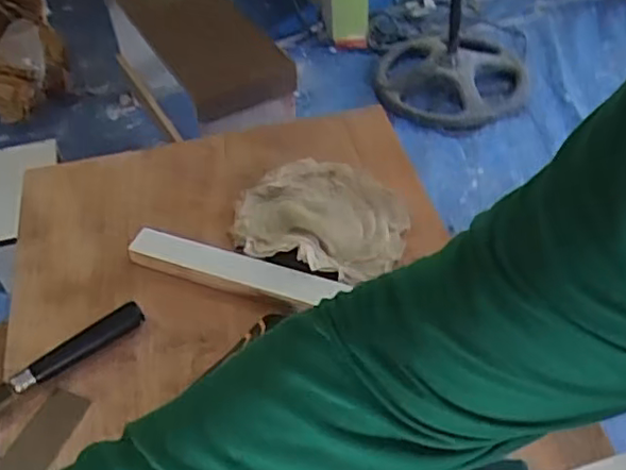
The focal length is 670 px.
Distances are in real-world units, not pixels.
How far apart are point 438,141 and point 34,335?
150.3cm

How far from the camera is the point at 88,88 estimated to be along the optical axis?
2.324 meters

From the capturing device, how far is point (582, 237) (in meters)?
0.240

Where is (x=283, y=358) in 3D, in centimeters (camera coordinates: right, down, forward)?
(-1.5, 6.4, 34.6)

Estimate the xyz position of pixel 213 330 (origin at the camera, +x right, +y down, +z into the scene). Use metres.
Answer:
(-0.095, 0.090, 0.633)

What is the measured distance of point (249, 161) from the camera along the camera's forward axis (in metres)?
0.805

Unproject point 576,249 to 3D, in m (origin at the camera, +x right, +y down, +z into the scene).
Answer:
(0.096, 0.005, 0.243)

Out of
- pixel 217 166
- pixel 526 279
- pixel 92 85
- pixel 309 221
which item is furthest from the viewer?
pixel 92 85

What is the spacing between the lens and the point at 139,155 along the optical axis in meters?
0.812

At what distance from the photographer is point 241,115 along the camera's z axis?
1509 mm

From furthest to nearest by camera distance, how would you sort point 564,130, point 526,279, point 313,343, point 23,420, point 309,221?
point 564,130, point 309,221, point 23,420, point 313,343, point 526,279

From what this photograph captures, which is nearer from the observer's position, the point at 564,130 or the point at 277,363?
the point at 277,363

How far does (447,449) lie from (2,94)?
2.029m

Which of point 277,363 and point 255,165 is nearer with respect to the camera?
point 277,363

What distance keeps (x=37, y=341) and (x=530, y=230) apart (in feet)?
1.767

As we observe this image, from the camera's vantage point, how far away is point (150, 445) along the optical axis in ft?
1.202

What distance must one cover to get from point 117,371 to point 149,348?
3.5cm

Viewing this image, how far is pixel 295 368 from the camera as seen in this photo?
0.344m

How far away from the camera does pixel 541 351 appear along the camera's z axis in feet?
0.862

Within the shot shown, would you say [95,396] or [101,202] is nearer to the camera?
[95,396]

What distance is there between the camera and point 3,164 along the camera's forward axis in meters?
1.754

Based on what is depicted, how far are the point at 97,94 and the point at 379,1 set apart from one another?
1.028m

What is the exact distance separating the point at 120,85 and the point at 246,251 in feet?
5.843
